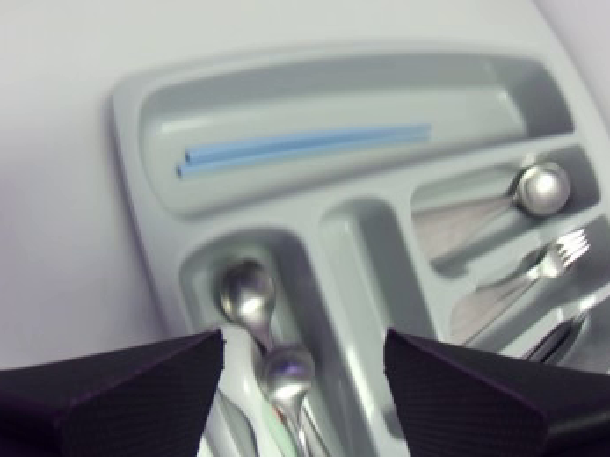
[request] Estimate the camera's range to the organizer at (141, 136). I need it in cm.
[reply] Approx. 17.8 centimetres
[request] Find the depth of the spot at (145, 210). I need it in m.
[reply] Approx. 0.160 metres
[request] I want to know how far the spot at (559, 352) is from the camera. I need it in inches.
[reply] Approx. 10.9 inches
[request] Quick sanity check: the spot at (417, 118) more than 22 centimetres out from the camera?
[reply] Yes
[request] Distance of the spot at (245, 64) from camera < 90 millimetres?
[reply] No
